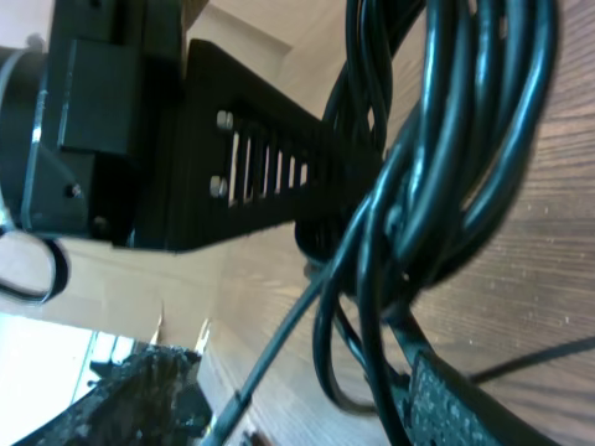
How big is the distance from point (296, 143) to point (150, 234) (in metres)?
0.059

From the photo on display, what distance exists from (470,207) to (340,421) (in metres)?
0.362

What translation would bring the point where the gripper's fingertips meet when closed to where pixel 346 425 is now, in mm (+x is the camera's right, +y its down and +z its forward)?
(47, 157, 284)

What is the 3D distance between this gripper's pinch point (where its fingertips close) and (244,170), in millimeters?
66

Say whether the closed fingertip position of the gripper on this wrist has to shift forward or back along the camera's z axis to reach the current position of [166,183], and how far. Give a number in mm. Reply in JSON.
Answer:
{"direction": "forward", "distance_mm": 19}

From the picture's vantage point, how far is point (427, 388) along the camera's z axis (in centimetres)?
8.2

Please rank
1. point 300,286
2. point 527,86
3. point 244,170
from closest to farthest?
point 527,86 → point 244,170 → point 300,286

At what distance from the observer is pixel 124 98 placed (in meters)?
0.093

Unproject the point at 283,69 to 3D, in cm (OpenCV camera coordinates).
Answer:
(-3.6, -38.0, 99.6)

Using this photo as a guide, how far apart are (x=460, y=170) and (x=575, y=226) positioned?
0.206m

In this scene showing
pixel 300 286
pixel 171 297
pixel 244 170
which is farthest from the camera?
pixel 171 297

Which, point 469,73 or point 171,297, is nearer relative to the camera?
point 469,73

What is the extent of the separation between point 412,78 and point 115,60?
16.09 inches

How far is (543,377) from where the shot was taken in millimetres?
230

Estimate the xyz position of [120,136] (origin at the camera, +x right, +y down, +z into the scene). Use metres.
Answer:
(-0.040, -0.020, 0.091)

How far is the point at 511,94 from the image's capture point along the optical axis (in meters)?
0.077

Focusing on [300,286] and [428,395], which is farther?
[300,286]

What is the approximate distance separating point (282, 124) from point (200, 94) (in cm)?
2.9

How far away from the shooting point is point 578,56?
0.874ft

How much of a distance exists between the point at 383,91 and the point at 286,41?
90.9 centimetres

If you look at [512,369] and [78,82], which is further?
[512,369]

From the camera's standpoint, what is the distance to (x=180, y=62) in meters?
0.106

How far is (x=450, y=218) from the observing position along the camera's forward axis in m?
0.083

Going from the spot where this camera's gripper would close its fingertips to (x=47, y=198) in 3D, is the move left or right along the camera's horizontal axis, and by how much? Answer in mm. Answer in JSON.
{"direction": "left", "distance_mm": 53}

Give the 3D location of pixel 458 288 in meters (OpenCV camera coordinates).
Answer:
(0.121, 0.049, 0.304)

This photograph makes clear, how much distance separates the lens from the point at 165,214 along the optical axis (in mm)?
113

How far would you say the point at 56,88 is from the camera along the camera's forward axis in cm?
8.8
